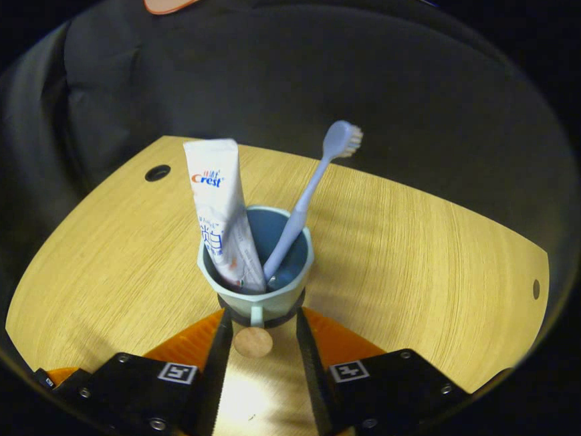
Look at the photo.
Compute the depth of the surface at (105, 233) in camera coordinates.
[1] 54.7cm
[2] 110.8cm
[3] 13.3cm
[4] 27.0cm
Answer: 4
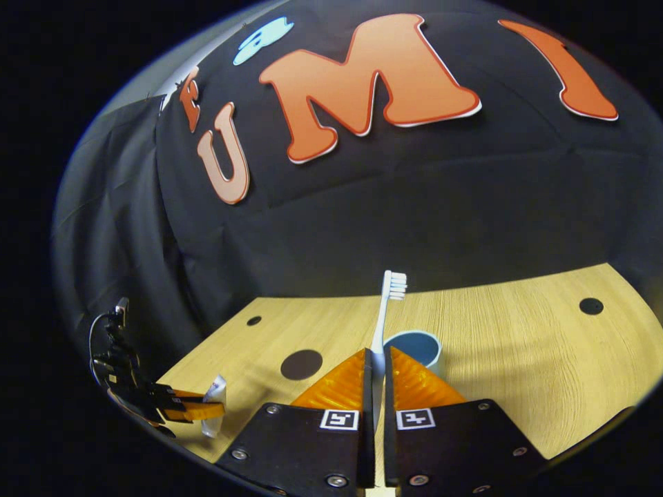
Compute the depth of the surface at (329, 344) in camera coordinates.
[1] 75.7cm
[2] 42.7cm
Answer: 2
